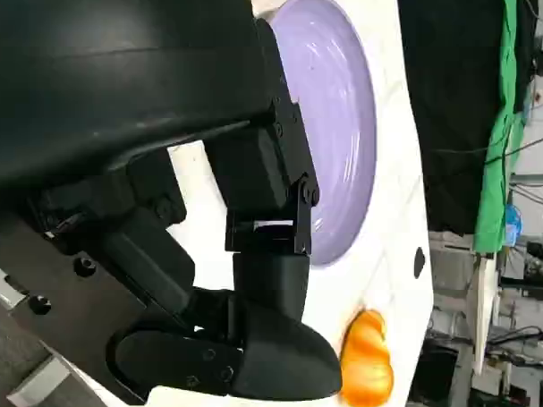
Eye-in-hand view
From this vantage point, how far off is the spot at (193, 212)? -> around 0.205 meters
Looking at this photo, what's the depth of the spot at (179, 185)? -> around 0.194 meters
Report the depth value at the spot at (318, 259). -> around 0.291 meters
